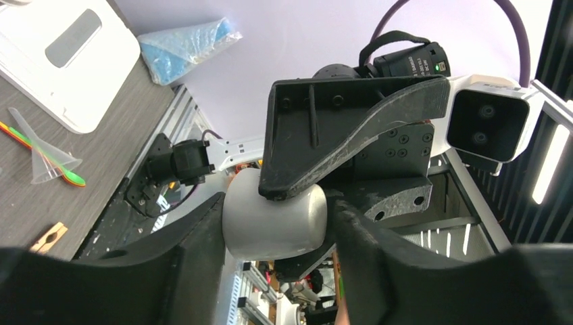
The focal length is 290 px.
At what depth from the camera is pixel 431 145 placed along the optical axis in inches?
7.46

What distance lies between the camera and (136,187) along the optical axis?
0.561 metres

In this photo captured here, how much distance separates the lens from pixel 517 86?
183 millimetres

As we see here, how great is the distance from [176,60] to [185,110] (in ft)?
0.509

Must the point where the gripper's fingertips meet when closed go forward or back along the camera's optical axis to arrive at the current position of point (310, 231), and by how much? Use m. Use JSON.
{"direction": "back", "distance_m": 0.029}

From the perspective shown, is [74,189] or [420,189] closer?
[420,189]

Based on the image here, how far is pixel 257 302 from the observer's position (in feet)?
3.088

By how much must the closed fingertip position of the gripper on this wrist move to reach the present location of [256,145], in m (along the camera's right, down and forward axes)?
(-0.056, -0.052, 0.428)

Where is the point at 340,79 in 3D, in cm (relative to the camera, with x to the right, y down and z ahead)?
(3.0, -4.7, 16.5)

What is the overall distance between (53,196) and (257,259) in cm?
43.1

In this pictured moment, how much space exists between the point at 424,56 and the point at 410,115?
112 mm

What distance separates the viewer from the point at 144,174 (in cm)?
59.1

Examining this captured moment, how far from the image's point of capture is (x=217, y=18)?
69.9 cm

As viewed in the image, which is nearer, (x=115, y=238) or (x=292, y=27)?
(x=115, y=238)

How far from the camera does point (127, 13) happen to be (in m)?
0.688

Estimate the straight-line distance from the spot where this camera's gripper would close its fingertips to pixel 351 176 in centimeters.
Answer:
7.2

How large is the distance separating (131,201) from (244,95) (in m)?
0.443

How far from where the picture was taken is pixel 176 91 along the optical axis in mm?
794

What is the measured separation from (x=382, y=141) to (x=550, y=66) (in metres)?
2.941

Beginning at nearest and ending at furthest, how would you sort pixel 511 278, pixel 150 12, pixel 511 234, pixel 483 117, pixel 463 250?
pixel 511 278
pixel 483 117
pixel 150 12
pixel 511 234
pixel 463 250

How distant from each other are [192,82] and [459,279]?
2.848 feet

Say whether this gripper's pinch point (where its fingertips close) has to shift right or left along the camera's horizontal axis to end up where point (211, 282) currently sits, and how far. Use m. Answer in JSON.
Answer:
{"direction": "left", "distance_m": 0.024}

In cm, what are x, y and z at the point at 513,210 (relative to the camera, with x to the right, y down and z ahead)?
(248.6, 52.1, 315.7)

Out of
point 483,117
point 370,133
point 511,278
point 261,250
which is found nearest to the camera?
point 511,278

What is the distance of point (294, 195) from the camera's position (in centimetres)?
11.9

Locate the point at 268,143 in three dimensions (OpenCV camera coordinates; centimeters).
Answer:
(-0.9, -0.9, 14.0)
